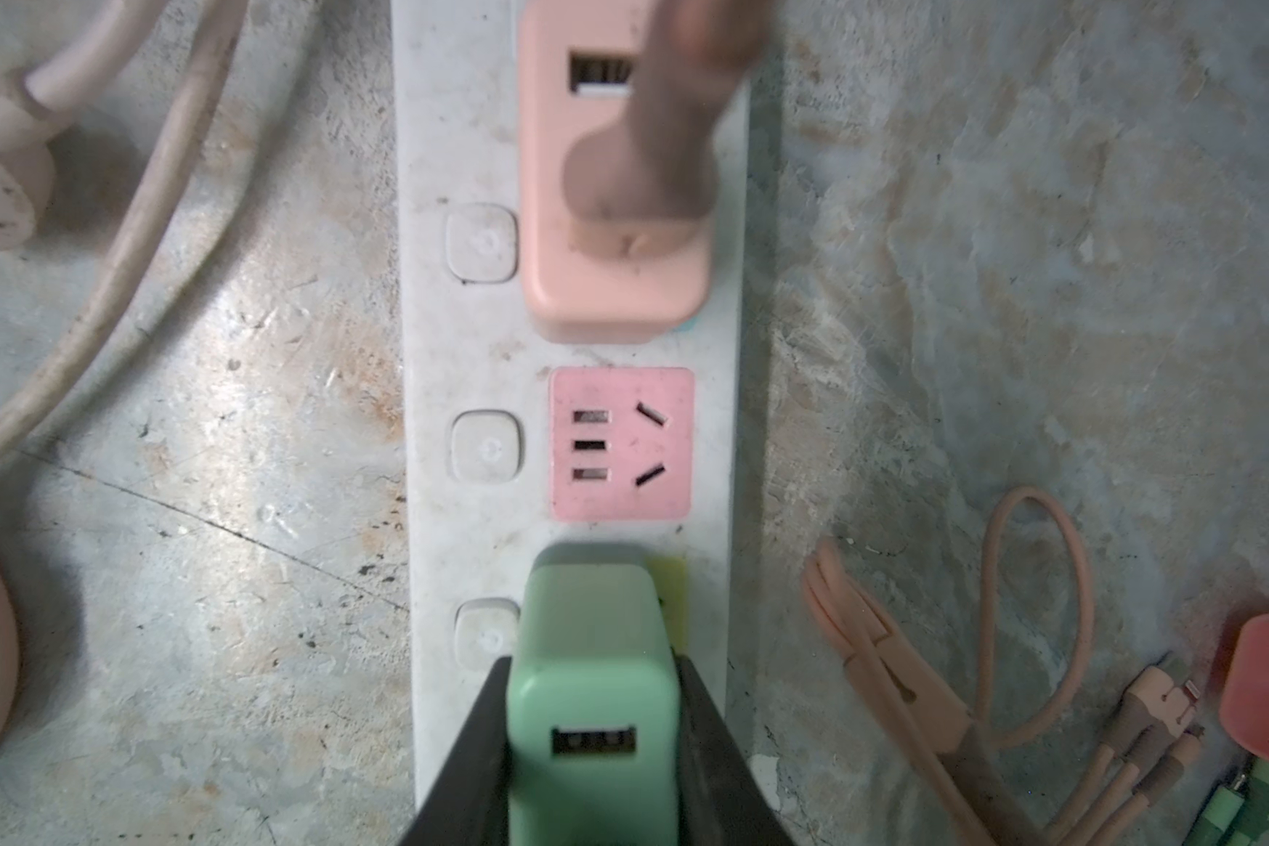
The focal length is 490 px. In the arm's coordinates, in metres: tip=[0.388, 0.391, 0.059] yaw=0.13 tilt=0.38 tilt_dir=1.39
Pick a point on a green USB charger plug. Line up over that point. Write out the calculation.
Green USB charger plug: at (593, 674)
Going straight down, the gripper lands at: (586, 683)
Offset right in the image ≈ -0.002 m
Offset up in the image ≈ 0.016 m
Image right, in the arm's axes = (cos(yaw), sin(yaw)) = (cos(0.13), sin(0.13)) = (0.992, 0.130)
Image up, in the arm's axes = (-sin(yaw), cos(yaw)) = (-0.130, 0.992)
Move = offset right × image right + offset up × image up = -0.002 × (0.992, 0.130) + 0.016 × (-0.130, 0.992) = (-0.004, 0.016) m
Goal = tip + move = (0.388, 0.391) + (-0.004, 0.016) = (0.384, 0.407) m
Distance to move = √((-0.004)² + 0.016²) = 0.016 m
Lined up before the move (within 0.02 m)? 0.016 < 0.02, so yes
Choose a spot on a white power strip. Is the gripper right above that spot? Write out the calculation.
White power strip: at (477, 360)
Going straight down, the gripper lands at: (586, 683)
Offset right in the image ≈ -0.022 m
Offset up in the image ≈ 0.057 m
Image right, in the arm's axes = (cos(yaw), sin(yaw)) = (cos(0.13), sin(0.13)) = (0.992, 0.130)
Image up, in the arm's axes = (-sin(yaw), cos(yaw)) = (-0.130, 0.992)
Move = offset right × image right + offset up × image up = -0.022 × (0.992, 0.130) + 0.057 × (-0.130, 0.992) = (-0.029, 0.054) m
Goal = tip + move = (0.388, 0.391) + (-0.029, 0.054) = (0.359, 0.445) m
Distance to move = √((-0.029)² + 0.054²) = 0.061 m
Lined up (within 0.02 m)? 0.061 ≥ 0.02, so no
